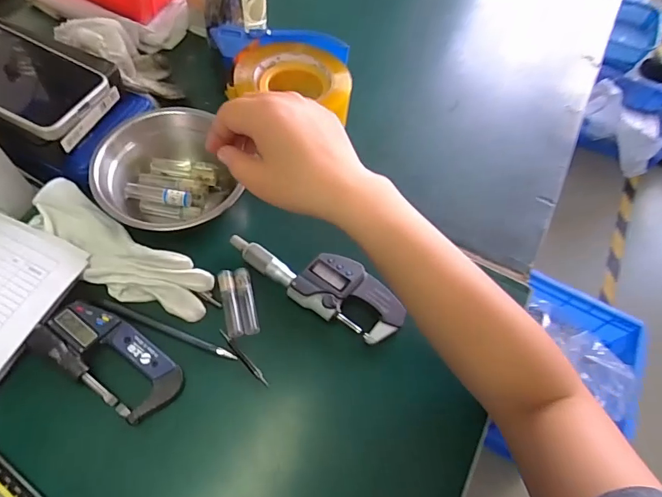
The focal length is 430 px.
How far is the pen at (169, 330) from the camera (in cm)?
35.0
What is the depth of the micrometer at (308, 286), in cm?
36.4
